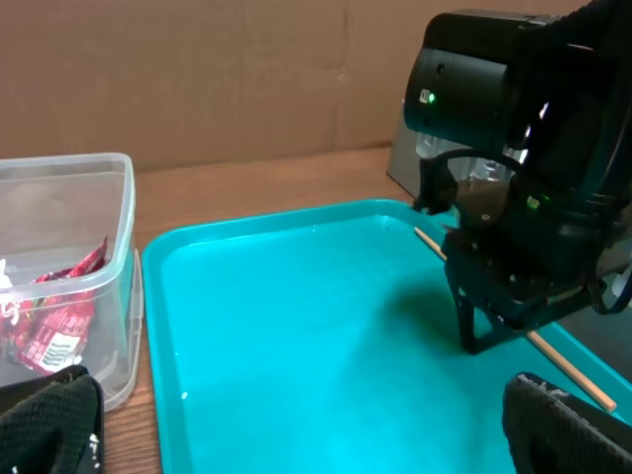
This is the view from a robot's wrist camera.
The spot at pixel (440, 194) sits 31.6 cm from the camera.
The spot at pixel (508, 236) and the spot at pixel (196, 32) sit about 44.3 cm from each other.
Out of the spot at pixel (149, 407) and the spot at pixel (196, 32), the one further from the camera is the spot at pixel (196, 32).
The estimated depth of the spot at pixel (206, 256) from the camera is 41.9 cm.
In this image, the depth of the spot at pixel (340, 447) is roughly 26.1 cm.
